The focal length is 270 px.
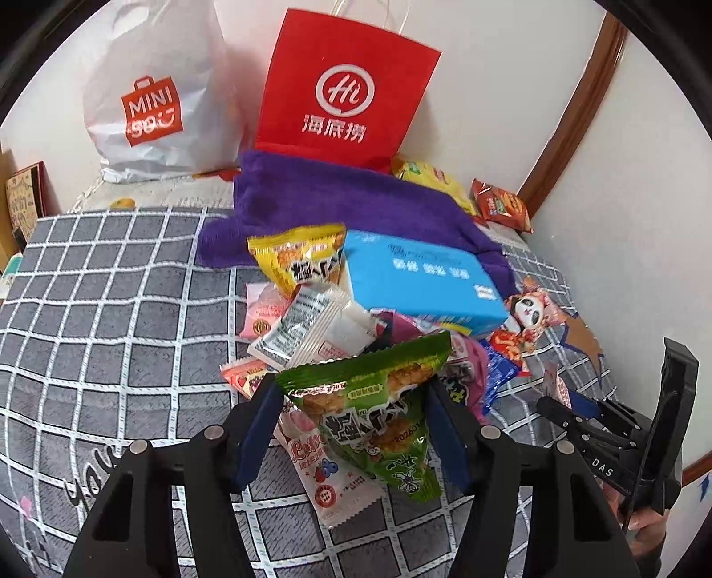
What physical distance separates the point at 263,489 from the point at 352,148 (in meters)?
0.433

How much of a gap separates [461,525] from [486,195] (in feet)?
2.048

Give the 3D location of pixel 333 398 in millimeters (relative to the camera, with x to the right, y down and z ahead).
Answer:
(-7, 35, 102)

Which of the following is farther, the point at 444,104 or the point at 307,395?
the point at 444,104

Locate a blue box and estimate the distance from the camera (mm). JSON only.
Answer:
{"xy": [418, 280], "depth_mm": 204}

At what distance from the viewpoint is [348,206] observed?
356 millimetres

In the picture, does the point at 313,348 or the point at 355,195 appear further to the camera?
the point at 355,195

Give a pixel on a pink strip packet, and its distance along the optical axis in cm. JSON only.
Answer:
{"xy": [329, 471], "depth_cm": 13.0}

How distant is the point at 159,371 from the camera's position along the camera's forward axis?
0.152 metres

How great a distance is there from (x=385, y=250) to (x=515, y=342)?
16.9cm

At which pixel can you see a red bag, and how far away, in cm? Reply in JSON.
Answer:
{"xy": [343, 89], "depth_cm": 29.6}

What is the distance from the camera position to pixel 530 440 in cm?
20.0

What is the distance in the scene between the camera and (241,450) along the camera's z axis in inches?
2.59

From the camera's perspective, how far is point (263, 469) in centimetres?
13.6

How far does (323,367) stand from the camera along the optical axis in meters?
0.107

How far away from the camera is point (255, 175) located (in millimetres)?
279

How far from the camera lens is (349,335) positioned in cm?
16.9

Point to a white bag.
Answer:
(151, 94)

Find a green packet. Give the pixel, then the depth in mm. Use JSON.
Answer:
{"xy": [378, 418], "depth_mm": 102}

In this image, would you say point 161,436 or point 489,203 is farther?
point 489,203

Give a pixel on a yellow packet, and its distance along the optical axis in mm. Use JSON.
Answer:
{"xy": [303, 262], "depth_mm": 182}

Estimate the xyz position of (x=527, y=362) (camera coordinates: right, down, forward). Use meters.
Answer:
(0.209, 0.063, 0.272)
